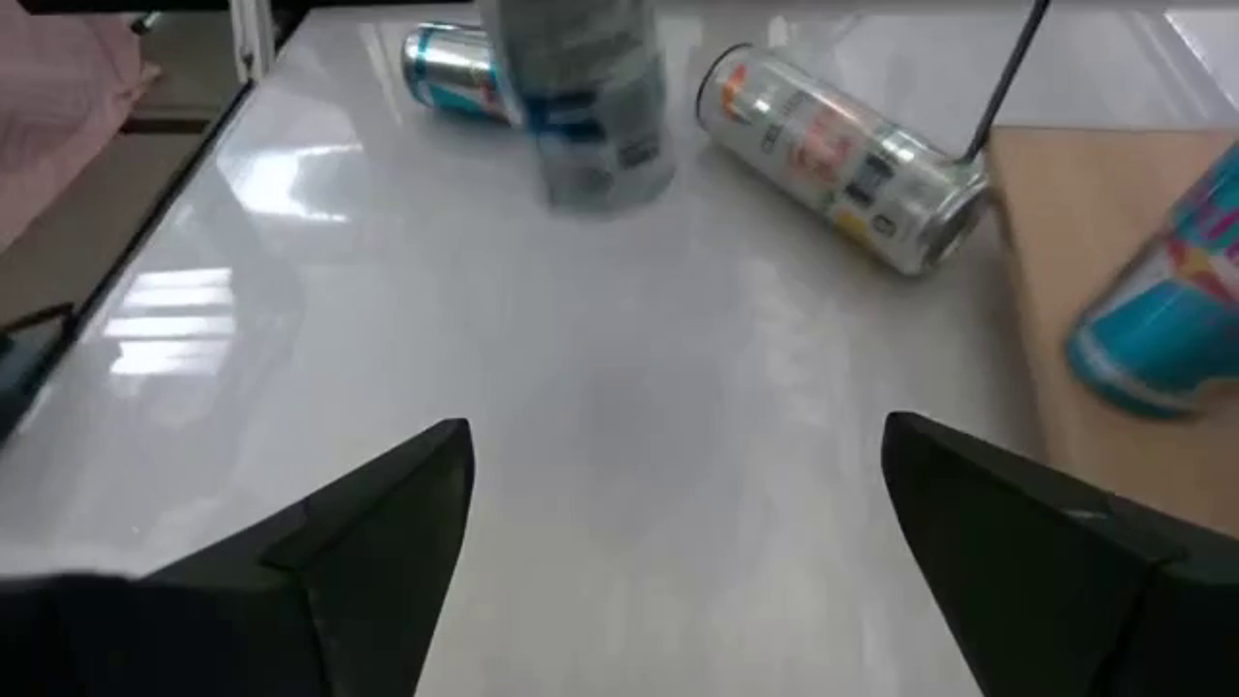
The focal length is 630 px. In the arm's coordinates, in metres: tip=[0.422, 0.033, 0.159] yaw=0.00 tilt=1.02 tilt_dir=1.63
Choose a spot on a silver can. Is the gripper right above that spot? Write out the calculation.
Silver can: at (446, 55)
Where the gripper would land: (684, 650)
Gap right in the image ≈ -0.125 m
Gap up in the image ≈ 0.326 m
Image right, in the arm's axes = (cos(yaw), sin(yaw)) = (cos(0.00), sin(0.00)) = (1.000, 0.000)
Image up, in the arm's axes = (-sin(yaw), cos(yaw)) = (0.000, 1.000)
Move = gap right × image right + gap up × image up = -0.125 × (1.000, 0.000) + 0.326 × (0.000, 1.000) = (-0.125, 0.326) m
Target = tip + move = (0.422, 0.033) + (-0.125, 0.326) = (0.297, 0.359) m
Length of the move = √((-0.125)² + 0.326²) = 0.349 m
Lined up (within 0.02 m)? 0.349 ≥ 0.02, so no
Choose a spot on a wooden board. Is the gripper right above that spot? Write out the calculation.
Wooden board: at (1090, 182)
Where the gripper would land: (684, 650)
Gap right in the image ≈ 0.200 m
Gap up in the image ≈ 0.182 m
Image right, in the arm's axes = (cos(yaw), sin(yaw)) = (cos(0.00), sin(0.00)) = (1.000, 0.000)
Image up, in the arm's axes = (-sin(yaw), cos(yaw)) = (0.000, 1.000)
Move = gap right × image right + gap up × image up = 0.200 × (1.000, 0.000) + 0.182 × (0.000, 1.000) = (0.200, 0.182) m
Target = tip + move = (0.422, 0.033) + (0.200, 0.182) = (0.622, 0.215) m
Length of the move = √(0.200² + 0.182²) = 0.270 m
Lined up (within 0.02 m)? 0.270 ≥ 0.02, so no
